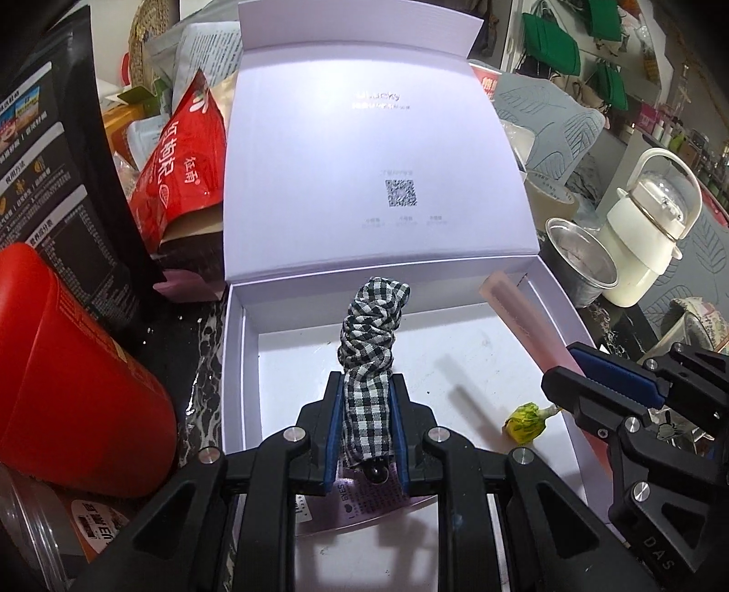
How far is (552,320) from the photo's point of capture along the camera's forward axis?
0.579ft

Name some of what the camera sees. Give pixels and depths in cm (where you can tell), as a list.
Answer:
- open white box (237, 364): 13.8 cm
- checked fabric band (372, 333)

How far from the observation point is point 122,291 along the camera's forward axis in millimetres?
149

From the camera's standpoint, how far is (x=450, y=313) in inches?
8.37

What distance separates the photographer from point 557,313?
17.1cm

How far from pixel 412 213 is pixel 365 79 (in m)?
0.124

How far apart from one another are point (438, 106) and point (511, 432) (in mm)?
245

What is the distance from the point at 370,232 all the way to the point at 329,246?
25 millimetres

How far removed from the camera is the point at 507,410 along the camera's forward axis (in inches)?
6.61

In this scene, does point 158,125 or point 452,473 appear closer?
point 452,473

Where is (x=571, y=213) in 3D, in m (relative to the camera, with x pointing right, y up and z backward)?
(0.280, 0.127, -0.283)

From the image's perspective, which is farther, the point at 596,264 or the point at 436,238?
the point at 596,264

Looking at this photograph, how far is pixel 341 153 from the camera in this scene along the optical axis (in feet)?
0.526

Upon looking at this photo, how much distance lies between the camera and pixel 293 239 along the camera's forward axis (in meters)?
0.154

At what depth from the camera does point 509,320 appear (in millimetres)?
118

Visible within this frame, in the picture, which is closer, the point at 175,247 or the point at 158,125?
the point at 175,247

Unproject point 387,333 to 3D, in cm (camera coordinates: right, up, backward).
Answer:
(1.0, -1.0, -11.8)

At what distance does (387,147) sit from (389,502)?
0.214m
